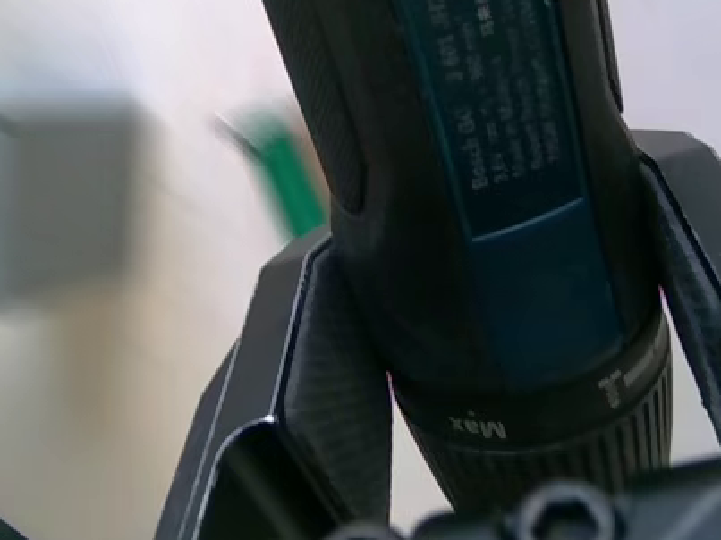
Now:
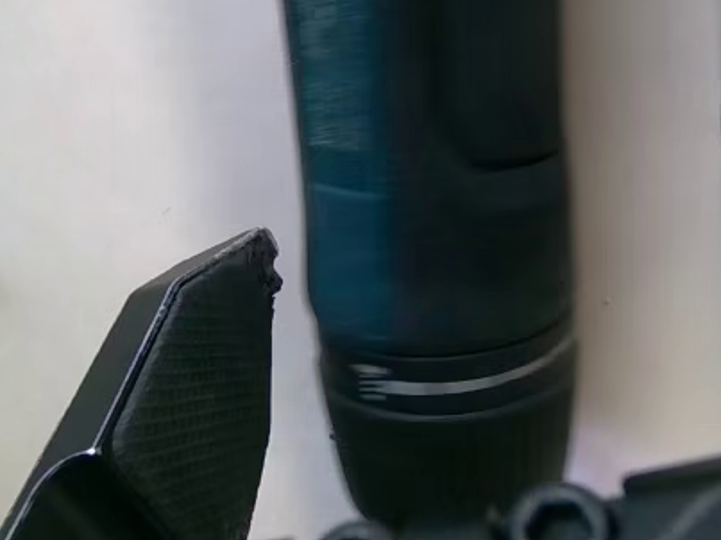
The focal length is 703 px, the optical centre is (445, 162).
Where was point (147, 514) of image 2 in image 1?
on the gripper
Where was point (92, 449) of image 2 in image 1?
on the gripper
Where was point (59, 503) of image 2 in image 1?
on the gripper
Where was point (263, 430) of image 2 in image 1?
on the gripper
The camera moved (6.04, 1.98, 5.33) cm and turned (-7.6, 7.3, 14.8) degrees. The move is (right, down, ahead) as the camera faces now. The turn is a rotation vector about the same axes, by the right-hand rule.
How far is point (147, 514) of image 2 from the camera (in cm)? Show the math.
Match in image 1: it moves with the camera, so can't triangulate
Depth by eye ≈ 6.5 cm
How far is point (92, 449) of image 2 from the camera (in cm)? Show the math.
Match in image 1: it moves with the camera, so can't triangulate
Depth by eye ≈ 6.2 cm
